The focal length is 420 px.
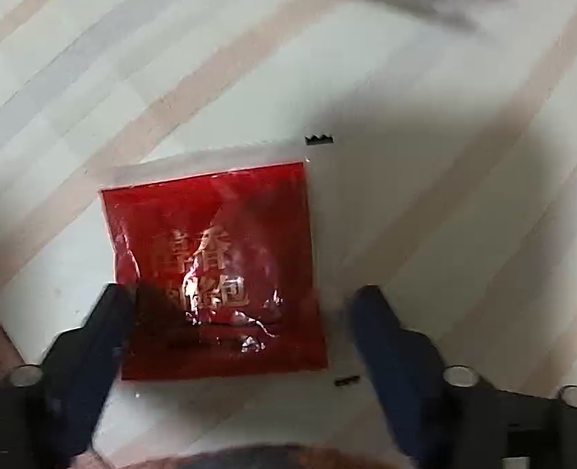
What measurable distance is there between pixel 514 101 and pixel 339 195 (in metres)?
0.085

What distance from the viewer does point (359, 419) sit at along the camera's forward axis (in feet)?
0.434

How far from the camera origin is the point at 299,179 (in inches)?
5.27

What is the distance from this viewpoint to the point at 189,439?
0.421ft

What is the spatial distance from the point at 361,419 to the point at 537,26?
7.04 inches

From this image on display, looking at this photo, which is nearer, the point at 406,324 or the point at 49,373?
the point at 49,373

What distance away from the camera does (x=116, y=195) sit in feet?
0.429

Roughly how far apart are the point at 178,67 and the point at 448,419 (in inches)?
5.35

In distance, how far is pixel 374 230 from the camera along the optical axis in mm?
138

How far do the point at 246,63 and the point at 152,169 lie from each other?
50 mm

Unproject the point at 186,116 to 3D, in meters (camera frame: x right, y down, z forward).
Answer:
(-0.035, -0.040, 0.137)

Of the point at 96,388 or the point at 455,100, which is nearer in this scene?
the point at 96,388

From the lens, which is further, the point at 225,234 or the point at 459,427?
the point at 225,234

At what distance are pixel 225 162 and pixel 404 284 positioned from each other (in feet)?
0.236

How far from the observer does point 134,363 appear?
0.126 m

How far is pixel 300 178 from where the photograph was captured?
13.4cm

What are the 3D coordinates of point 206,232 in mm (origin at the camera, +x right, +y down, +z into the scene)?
(-25, -1, 130)

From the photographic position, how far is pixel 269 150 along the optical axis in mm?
138

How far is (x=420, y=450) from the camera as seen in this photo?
2.92 inches

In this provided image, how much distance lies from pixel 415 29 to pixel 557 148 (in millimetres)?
76

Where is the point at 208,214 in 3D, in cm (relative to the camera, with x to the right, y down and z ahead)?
(-2.5, -0.6, 13.1)
